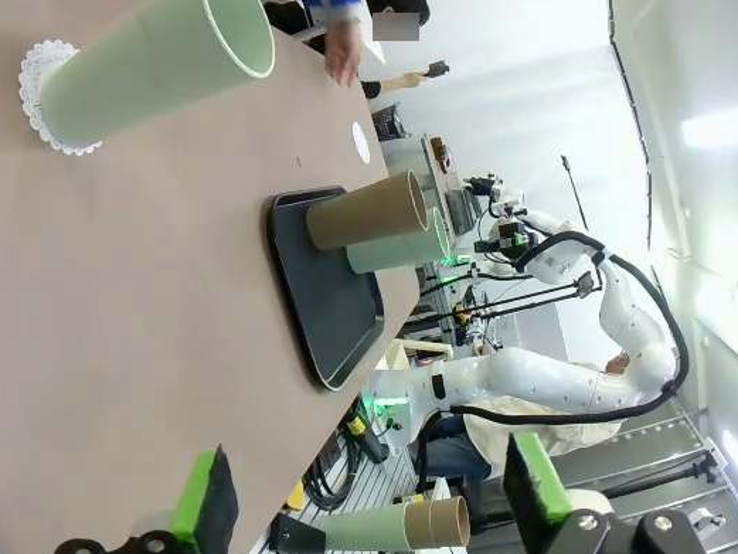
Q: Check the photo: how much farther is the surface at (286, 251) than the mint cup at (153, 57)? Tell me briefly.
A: That's about 36.8 cm.
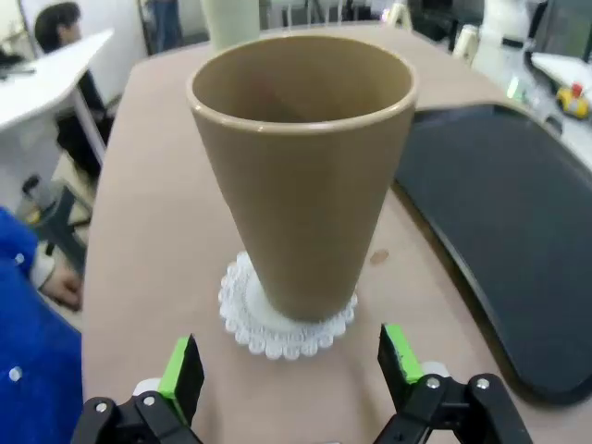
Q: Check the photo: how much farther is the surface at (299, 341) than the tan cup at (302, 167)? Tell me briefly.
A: That's about 11.2 cm.
